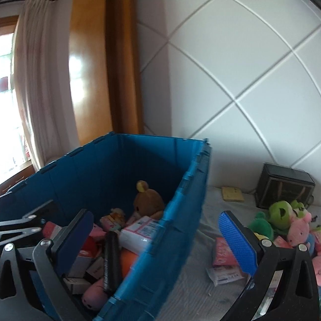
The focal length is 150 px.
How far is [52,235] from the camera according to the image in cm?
26.7

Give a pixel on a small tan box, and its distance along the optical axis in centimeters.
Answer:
(232, 194), 67.2 centimeters

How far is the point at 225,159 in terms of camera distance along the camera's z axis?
69.0cm

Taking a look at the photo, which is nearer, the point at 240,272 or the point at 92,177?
the point at 240,272

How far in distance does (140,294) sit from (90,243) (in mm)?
270

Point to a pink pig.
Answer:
[299, 227]

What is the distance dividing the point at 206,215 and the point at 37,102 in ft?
4.86

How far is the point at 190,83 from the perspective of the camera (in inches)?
24.21

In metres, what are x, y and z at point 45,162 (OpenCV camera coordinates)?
(-1.040, 0.003, 1.094)

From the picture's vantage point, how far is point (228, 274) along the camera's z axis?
1.027 feet

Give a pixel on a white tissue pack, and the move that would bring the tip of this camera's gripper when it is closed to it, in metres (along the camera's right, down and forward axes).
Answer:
[139, 233], offset (-0.038, 0.105, 0.151)

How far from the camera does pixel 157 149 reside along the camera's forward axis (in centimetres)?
57.6

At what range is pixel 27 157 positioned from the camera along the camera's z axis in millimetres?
1134

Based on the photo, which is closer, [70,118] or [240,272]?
[240,272]

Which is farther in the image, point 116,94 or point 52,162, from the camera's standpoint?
point 116,94

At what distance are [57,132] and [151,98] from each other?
1073 millimetres

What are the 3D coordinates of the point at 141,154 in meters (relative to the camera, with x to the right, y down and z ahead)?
(-0.078, -0.026, 0.613)

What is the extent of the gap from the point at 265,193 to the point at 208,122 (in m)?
0.41

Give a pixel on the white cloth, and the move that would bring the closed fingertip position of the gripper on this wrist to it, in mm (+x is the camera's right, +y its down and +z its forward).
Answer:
[204,291], offset (132, 320, 163)

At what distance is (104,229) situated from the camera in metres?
0.45

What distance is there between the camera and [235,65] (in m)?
0.50

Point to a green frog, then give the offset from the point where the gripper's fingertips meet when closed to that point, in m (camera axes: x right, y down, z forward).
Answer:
[278, 212], offset (0.447, 0.145, 0.285)

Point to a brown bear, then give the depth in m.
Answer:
(148, 201), 0.437 m
